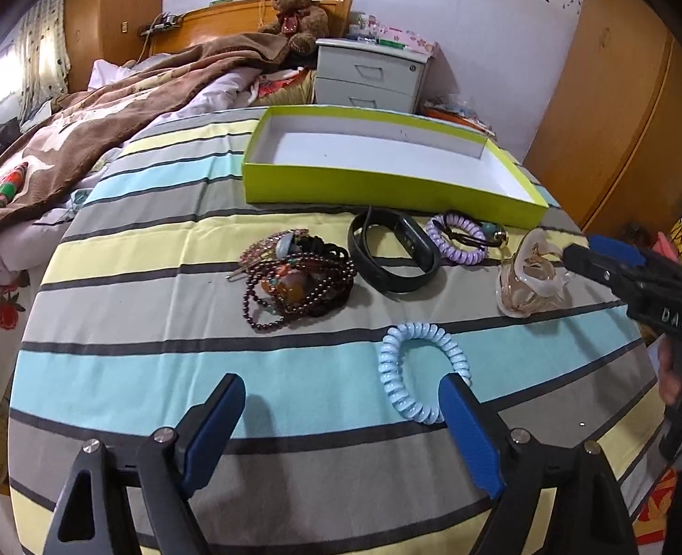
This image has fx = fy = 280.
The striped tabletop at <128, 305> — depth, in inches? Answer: approx. 5.4in
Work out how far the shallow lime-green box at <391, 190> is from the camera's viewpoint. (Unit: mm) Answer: approx. 203mm
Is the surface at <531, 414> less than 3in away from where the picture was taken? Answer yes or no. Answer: no
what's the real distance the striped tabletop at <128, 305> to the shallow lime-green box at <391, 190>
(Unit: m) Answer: approx. 0.197m
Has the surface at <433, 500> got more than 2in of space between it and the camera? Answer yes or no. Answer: yes
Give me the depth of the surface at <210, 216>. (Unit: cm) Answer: approx. 19.0cm
